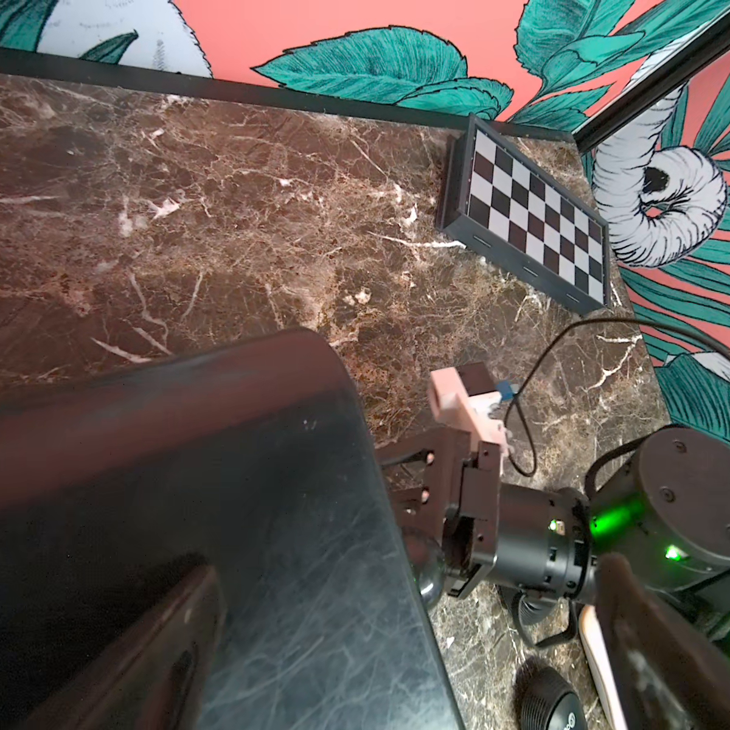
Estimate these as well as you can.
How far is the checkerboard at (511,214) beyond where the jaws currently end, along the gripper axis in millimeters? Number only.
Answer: 399
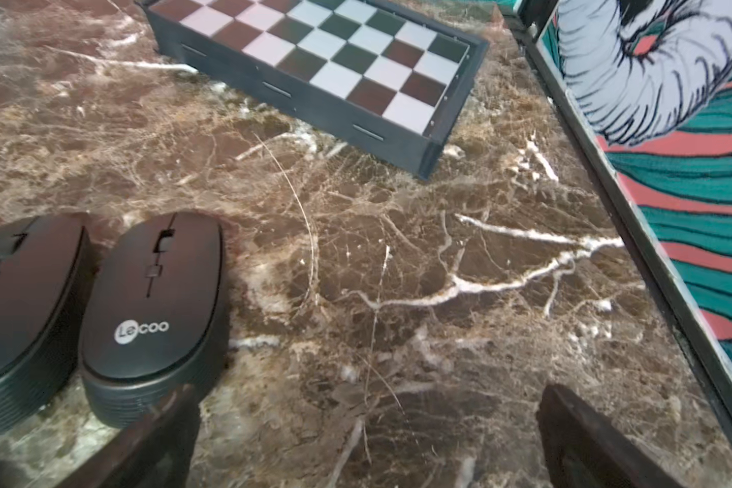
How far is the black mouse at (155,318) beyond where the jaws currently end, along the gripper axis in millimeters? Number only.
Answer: 52
